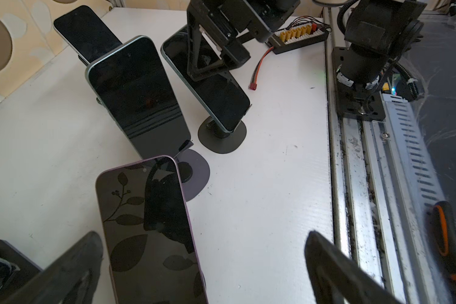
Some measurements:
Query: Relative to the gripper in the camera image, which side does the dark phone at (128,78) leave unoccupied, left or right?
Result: right
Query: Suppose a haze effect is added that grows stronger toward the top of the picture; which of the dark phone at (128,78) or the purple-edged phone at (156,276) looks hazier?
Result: the dark phone
